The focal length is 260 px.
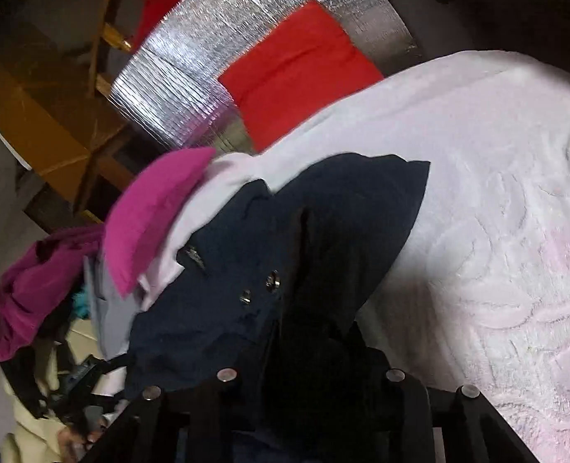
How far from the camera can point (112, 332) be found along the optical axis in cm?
59.8

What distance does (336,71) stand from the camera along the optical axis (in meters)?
0.532

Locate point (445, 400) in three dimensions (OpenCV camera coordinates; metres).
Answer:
(0.053, 0.056, 0.059)

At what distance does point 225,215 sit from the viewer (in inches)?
13.07

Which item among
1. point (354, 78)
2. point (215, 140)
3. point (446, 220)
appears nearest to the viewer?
point (446, 220)

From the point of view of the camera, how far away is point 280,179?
41.5 centimetres

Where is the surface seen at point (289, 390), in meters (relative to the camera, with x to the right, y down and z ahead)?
(0.001, 0.064, 0.089)

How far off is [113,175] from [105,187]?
3.21 inches

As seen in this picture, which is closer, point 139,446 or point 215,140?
point 139,446

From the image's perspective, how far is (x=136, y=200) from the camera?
0.533 meters

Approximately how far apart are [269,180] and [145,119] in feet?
2.561

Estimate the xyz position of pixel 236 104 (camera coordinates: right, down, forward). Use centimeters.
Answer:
(-15.5, -39.8, 72.0)

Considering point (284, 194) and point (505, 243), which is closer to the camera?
point (505, 243)

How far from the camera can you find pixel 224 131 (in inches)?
36.02

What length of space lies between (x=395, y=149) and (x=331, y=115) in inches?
9.79

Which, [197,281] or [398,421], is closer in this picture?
[398,421]

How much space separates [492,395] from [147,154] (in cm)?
119.2

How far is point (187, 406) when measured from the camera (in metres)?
0.065

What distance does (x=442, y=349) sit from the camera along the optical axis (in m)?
0.115

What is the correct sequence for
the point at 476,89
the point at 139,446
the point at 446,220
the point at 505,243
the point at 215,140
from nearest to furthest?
the point at 139,446 < the point at 505,243 < the point at 446,220 < the point at 476,89 < the point at 215,140

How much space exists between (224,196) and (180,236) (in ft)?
0.466

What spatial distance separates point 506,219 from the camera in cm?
12.8

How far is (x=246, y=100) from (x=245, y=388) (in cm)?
76.5
